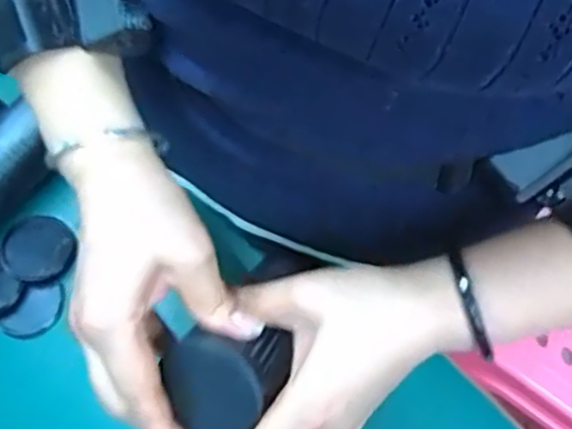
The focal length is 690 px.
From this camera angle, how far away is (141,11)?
299 millimetres

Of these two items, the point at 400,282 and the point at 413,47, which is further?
the point at 400,282

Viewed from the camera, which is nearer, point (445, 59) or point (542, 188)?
point (445, 59)

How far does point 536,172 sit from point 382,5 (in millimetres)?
179

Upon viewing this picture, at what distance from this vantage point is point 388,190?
14.24 inches

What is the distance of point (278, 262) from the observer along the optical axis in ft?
1.46

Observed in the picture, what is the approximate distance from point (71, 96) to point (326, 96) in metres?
0.13

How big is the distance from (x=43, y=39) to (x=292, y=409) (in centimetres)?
20.8

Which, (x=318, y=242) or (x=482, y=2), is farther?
(x=318, y=242)

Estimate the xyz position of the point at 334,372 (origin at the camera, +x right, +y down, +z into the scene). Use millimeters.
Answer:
(23, 73, 327)

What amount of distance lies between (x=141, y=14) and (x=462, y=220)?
199 mm

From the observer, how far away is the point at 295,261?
443 millimetres

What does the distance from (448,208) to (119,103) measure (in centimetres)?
17.9

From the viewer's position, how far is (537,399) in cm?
74.8

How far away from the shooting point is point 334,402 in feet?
1.07

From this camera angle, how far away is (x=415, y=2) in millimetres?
170

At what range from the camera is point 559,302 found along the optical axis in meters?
0.31

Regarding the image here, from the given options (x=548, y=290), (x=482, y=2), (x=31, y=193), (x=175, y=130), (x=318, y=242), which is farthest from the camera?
(x=31, y=193)

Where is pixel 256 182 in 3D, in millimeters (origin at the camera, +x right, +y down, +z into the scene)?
(-16, -18, 372)

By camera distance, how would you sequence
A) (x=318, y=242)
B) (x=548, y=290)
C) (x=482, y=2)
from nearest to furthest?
(x=482, y=2) → (x=548, y=290) → (x=318, y=242)

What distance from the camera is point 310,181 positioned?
14.13 inches

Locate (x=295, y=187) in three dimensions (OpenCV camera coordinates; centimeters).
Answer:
(0.5, -1.5, 36.7)

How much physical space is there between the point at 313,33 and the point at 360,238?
21.8 cm
